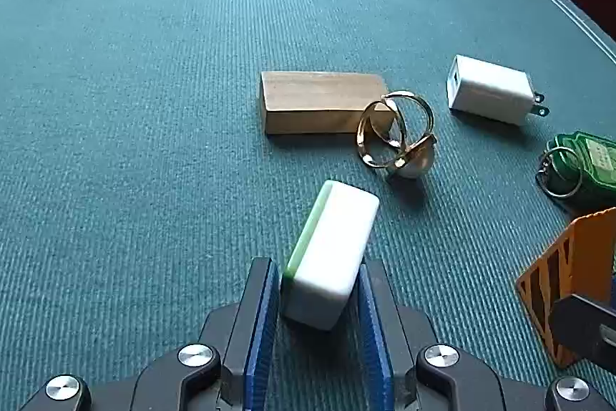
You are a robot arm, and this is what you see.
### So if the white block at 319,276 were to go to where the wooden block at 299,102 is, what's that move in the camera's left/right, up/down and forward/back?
Left: 0.7 cm, then up: 5.5 cm, then forward: 7.1 cm

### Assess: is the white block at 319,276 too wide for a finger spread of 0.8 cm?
Yep

